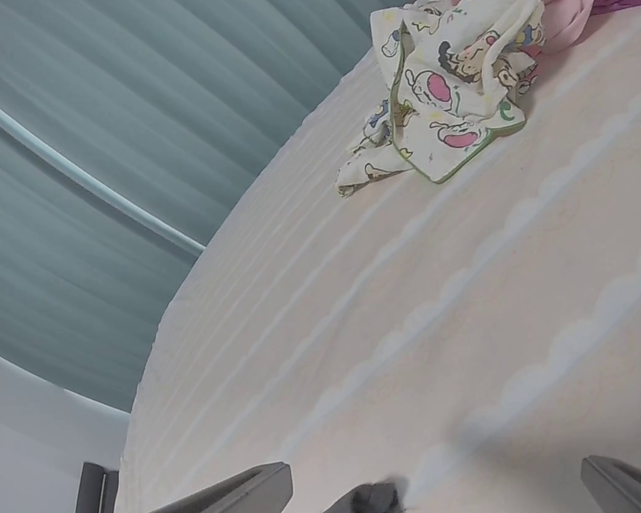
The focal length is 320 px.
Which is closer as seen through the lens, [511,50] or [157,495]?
[511,50]

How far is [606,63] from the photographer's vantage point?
16.8 cm

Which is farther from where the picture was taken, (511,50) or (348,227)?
(348,227)

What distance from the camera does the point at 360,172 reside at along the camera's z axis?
13.29 inches

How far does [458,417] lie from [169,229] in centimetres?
172.4

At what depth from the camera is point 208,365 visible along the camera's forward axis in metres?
0.501

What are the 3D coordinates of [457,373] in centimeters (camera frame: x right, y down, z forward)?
(6.6, 5.8, 14.1)

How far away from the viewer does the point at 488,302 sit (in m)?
0.149

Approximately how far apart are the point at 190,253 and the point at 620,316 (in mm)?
1807

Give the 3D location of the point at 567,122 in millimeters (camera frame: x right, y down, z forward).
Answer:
(159, -101, 169)

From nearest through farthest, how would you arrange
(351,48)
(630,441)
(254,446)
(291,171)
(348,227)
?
(630,441)
(254,446)
(348,227)
(291,171)
(351,48)

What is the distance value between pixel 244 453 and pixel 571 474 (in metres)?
0.281

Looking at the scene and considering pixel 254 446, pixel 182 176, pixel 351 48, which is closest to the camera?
pixel 254 446

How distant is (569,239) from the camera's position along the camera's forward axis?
12.7 centimetres

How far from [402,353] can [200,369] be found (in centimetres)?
45.4

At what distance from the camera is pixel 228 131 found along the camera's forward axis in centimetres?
145.4

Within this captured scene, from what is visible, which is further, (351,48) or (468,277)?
(351,48)

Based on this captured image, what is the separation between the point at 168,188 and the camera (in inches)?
60.78

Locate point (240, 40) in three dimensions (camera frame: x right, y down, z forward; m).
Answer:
(-0.380, -0.892, 1.269)

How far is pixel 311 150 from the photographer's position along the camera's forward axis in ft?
2.383

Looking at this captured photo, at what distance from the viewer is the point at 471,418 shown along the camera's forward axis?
4.79 inches

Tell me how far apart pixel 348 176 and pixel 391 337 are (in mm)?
211

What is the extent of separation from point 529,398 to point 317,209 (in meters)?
0.373
